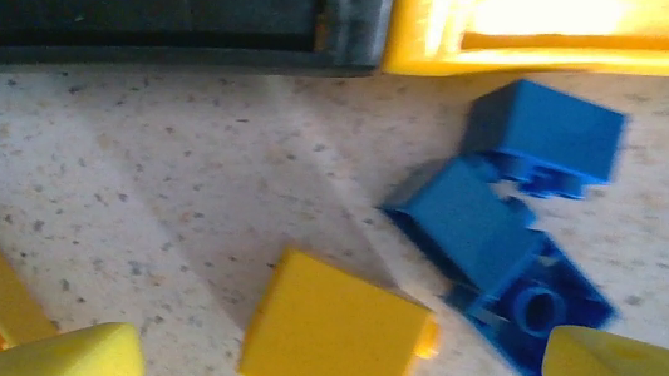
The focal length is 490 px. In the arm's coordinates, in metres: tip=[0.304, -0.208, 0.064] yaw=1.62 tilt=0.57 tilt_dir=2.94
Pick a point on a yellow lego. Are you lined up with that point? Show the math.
Yellow lego: at (333, 335)
Spot straight below the gripper: (326, 321)
Offset right in the picture ≈ 0.002 m
Offset up in the picture ≈ -0.004 m
Picture right, in the arm's axes = (cos(yaw), sin(yaw)) = (cos(1.62), sin(1.62)) = (-0.049, 0.999)
Picture up, in the arm's axes = (-sin(yaw), cos(yaw)) = (-0.999, -0.049)
Move = offset right × picture right + offset up × picture up = 0.002 × (-0.049, 0.999) + (-0.004) × (-0.999, -0.049) = (0.004, 0.002) m
Target = tip + move = (0.304, -0.208) + (0.004, 0.002) = (0.308, -0.206) m
Length of the move = √(0.004² + 0.002²) = 0.004 m
Lined up (within 0.02 m)? 0.004 < 0.02, so yes
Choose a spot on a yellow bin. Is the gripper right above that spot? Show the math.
Yellow bin: at (561, 11)
Spot straight below the gripper: (326, 321)
Offset right in the picture ≈ 0.054 m
Offset up in the picture ≈ 0.072 m
Picture right, in the arm's axes = (cos(yaw), sin(yaw)) = (cos(1.62), sin(1.62)) = (-0.049, 0.999)
Picture up, in the arm's axes = (-sin(yaw), cos(yaw)) = (-0.999, -0.049)
Move = offset right × picture right + offset up × picture up = 0.054 × (-0.049, 0.999) + 0.072 × (-0.999, -0.049) = (-0.075, 0.050) m
Target = tip + move = (0.304, -0.208) + (-0.075, 0.050) = (0.229, -0.158) m
Length of the move = √((-0.075)² + 0.050²) = 0.090 m
Lined up (within 0.02 m)? 0.090 ≥ 0.02, so no
